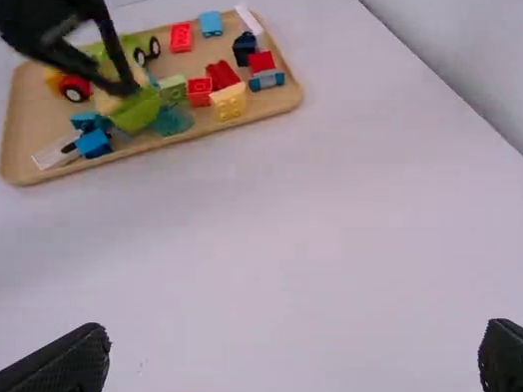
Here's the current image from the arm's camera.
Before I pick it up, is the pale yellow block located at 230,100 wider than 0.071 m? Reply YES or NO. NO
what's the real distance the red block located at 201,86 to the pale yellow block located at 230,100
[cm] 5.9 cm
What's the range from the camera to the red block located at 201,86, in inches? 20.0 in
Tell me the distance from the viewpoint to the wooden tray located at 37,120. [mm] 519 mm
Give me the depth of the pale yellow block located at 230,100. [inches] 18.8 in
